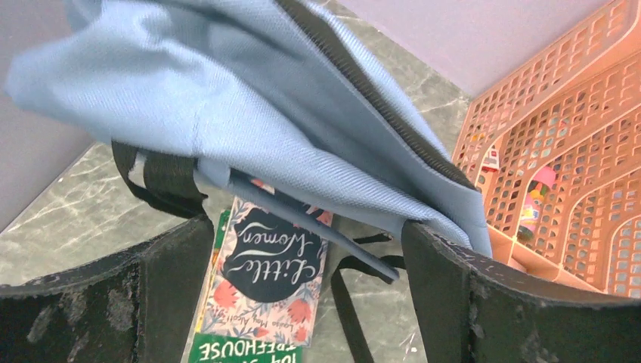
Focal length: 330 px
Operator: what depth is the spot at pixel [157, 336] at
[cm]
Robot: The depth is 9.9 cm.
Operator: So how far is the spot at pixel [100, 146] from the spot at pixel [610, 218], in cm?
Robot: approx 75.3 cm
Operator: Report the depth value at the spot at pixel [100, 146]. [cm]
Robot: Somewhere near 42.1 cm.
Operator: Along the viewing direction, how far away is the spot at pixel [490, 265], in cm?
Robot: It's about 9.0 cm away.
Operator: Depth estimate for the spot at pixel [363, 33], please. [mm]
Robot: Close to 587 mm.
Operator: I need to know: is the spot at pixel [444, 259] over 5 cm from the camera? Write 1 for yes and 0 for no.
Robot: 1
